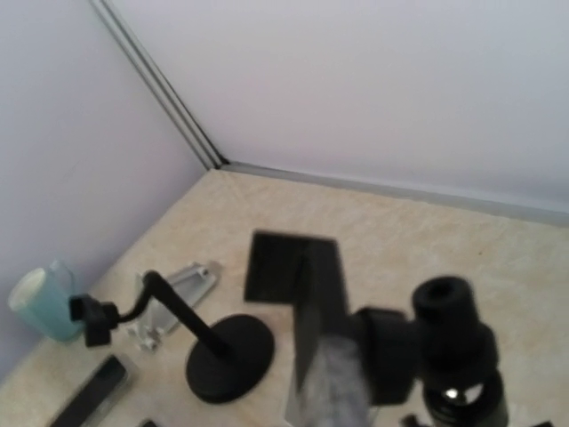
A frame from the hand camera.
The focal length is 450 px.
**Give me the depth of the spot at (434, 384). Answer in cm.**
Approximately 13.6 cm

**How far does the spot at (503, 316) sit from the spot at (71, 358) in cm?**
Approximately 62.2 cm

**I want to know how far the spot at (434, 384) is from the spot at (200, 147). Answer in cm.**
Approximately 85.6 cm

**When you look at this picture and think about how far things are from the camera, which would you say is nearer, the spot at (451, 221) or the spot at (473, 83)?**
The spot at (473, 83)

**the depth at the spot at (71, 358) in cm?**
Approximately 66.7 cm

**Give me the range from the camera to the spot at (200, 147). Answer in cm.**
Approximately 94.1 cm

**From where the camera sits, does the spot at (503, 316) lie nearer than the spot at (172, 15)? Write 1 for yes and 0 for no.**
1

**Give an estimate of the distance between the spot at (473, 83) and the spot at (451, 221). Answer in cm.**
Approximately 16.0 cm

